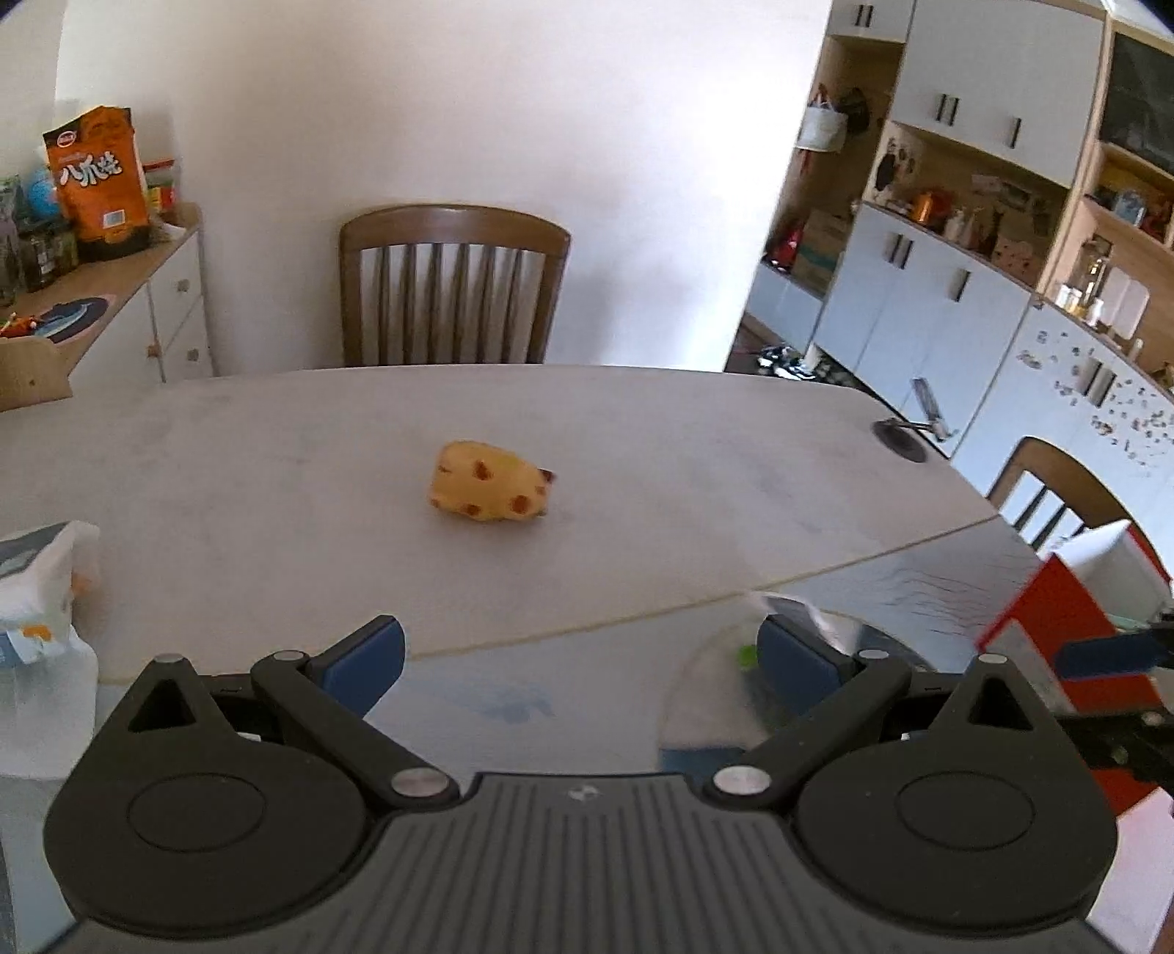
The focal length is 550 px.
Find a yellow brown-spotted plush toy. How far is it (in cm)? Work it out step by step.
Position in the image: (483, 481)
Edge pixels: (435, 470), (546, 498)
Size in pixels = √((546 - 435)² + (498 - 470)²) = 114 px
True size ≈ 7.2 cm
Distance = focal length · true size / size in pixels = 550 · 7.2 / 114 = 34.7 cm
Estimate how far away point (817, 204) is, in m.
2.53
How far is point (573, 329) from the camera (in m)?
1.26
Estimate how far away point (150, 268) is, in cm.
57.0
